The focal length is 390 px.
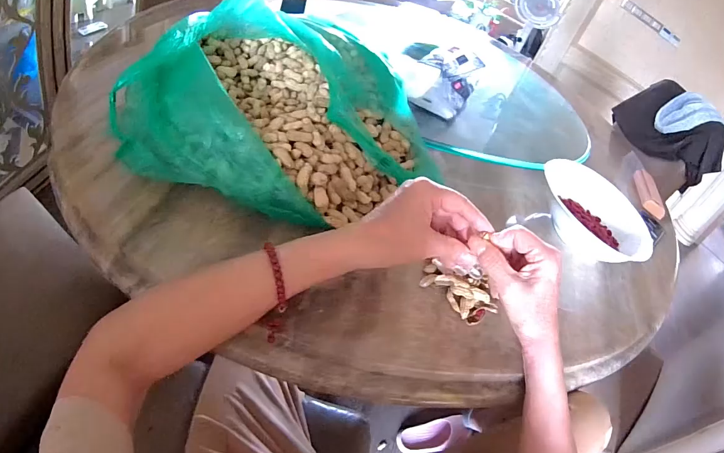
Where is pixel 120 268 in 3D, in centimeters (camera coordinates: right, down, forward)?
(-24.2, 3.2, 32.8)

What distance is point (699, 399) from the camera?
51.6 cm

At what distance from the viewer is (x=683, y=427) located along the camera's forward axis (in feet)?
1.549

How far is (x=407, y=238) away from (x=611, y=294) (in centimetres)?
35.2

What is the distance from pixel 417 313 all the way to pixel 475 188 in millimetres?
234

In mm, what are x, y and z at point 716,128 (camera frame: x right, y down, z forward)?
(1142, -387, 849)

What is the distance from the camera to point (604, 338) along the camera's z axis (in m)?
0.390

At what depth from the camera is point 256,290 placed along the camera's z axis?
0.297 meters

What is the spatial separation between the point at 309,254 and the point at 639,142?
4.358 ft

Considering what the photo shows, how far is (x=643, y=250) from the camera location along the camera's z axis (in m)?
0.452

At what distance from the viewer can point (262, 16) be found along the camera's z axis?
17.39 inches

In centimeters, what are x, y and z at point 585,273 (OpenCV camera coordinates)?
(30.5, 5.9, 46.4)

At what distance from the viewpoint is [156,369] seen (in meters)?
0.270

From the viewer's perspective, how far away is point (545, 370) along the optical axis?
297mm

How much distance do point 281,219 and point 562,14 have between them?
2.541 meters

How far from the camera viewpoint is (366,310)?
348 millimetres
